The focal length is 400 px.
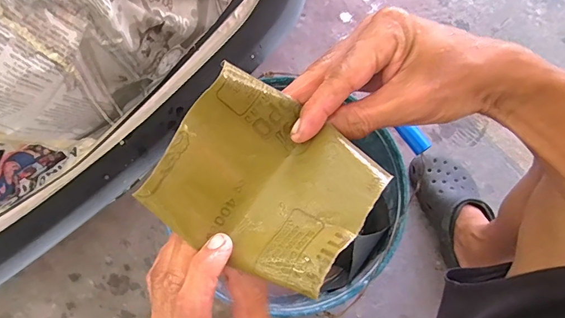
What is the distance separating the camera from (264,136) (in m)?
0.261

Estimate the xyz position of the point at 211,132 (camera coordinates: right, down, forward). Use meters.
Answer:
(-0.043, -0.016, 0.241)

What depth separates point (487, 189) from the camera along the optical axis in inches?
34.09

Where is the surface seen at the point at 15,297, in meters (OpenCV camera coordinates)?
(-0.523, 0.270, 0.743)

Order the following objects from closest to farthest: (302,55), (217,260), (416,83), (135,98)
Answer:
(217,260)
(416,83)
(135,98)
(302,55)

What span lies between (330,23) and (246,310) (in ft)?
2.713

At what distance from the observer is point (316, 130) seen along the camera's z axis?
260 mm

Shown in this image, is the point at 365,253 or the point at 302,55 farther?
the point at 302,55

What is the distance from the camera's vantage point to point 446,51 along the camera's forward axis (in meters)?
0.257

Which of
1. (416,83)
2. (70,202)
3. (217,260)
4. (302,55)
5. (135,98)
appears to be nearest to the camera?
(217,260)

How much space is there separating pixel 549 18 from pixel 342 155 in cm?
98.4

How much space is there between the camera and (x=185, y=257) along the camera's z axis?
0.243 meters

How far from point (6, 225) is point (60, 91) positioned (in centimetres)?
36.6

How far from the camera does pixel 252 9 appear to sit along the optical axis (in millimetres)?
692

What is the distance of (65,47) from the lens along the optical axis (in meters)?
0.303

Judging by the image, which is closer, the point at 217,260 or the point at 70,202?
the point at 217,260

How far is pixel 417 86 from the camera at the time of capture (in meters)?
0.258

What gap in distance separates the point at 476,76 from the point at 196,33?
1.026 ft

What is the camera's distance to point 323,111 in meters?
0.255

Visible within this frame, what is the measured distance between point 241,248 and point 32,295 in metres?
0.708

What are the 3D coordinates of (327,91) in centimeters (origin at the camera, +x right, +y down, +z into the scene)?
(2.8, -4.2, 25.4)

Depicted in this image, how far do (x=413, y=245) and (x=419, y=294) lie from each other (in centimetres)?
9.7
